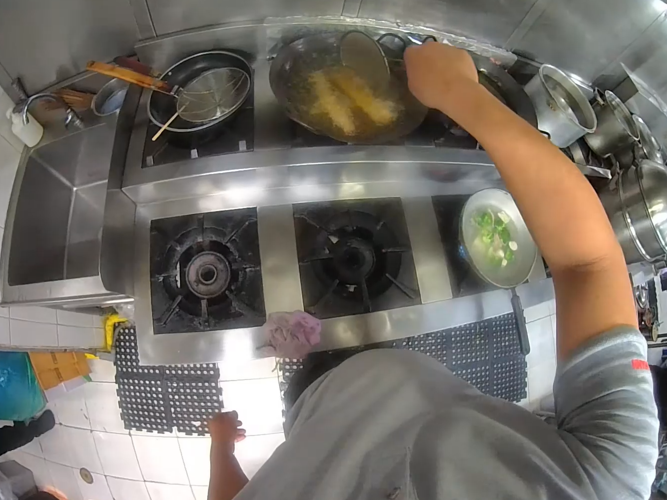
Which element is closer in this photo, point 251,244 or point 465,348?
point 251,244

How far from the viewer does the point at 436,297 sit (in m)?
0.795

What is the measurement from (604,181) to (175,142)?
5.845 feet

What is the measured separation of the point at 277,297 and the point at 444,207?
53.6 centimetres

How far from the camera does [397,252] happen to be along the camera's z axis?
81.8cm

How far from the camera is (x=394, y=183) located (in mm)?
969

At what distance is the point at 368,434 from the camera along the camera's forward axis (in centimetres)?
28.0

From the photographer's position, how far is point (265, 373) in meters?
1.420

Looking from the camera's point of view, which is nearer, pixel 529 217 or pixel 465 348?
pixel 529 217

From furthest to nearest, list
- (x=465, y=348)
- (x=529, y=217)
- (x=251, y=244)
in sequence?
(x=465, y=348) → (x=251, y=244) → (x=529, y=217)

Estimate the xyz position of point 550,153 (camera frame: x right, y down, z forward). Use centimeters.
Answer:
(22.2, -10.2, 24.7)

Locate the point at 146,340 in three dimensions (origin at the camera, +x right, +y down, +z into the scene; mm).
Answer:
(-489, 231, 668)

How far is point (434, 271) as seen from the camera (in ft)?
2.684

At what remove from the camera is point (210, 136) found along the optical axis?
692 mm

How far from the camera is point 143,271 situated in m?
0.691

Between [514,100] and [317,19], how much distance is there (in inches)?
27.21

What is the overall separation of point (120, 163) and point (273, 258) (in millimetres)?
478

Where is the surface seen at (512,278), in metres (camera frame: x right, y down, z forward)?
(0.527, 0.081, 0.795)

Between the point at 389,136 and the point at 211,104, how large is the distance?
47.6 cm

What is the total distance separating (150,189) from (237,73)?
1.336 feet

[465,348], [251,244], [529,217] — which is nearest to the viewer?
[529,217]

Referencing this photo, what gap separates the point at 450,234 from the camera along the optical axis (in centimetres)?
84.4
